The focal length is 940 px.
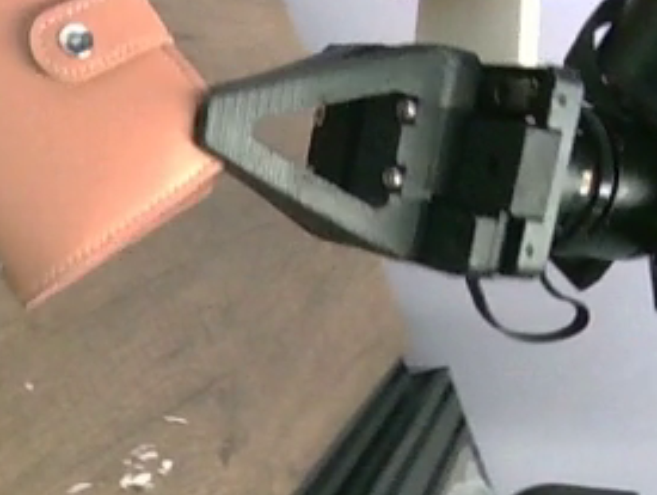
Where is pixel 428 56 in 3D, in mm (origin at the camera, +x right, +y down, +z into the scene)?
(29, -56, 284)

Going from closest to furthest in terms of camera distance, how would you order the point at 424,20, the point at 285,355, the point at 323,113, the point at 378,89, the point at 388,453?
the point at 378,89, the point at 323,113, the point at 424,20, the point at 285,355, the point at 388,453

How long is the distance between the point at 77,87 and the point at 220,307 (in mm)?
239

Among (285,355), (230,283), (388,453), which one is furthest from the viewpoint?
(388,453)

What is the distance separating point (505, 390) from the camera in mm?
783

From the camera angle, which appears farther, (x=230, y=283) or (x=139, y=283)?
(x=230, y=283)

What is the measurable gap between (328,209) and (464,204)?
4.4 centimetres

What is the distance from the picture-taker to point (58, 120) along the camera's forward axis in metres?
0.25

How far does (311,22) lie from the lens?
29.84 inches

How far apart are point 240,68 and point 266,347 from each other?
18.9 centimetres

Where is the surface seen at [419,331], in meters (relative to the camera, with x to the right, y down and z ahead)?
(0.073, 0.070, 0.791)

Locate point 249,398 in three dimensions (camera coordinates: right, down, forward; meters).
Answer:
(-0.041, 0.077, 0.479)

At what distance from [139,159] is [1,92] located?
0.04 metres

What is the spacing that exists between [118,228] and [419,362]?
1.864 ft

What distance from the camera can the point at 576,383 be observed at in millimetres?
764

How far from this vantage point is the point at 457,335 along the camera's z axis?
782mm

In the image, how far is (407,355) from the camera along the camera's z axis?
31.43 inches

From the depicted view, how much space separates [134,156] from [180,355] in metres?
0.19

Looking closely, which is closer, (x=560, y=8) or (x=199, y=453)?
(x=199, y=453)

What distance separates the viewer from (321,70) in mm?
275

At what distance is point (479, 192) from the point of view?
0.29 meters

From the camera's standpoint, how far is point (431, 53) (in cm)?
28.5
